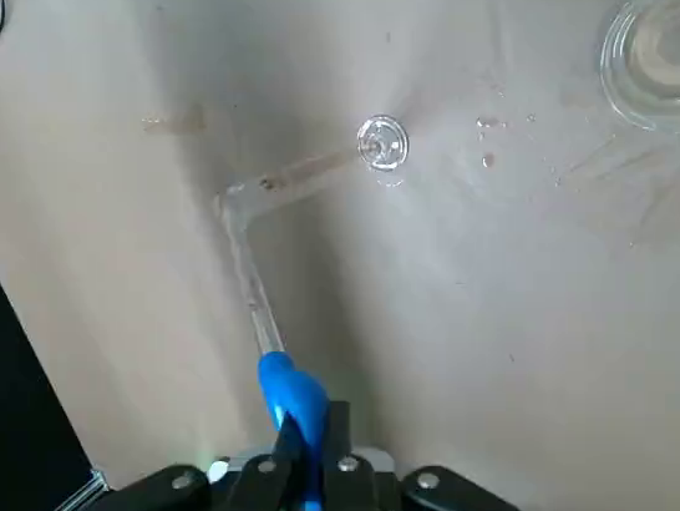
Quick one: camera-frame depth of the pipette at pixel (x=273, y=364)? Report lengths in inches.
5.9 in
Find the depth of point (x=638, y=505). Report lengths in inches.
21.2 in
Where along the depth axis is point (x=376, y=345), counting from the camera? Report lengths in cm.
65.0 cm
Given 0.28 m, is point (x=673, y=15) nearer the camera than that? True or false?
false
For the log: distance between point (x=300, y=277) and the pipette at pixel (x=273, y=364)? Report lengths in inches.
20.7 in
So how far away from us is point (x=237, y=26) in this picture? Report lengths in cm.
57.1 cm
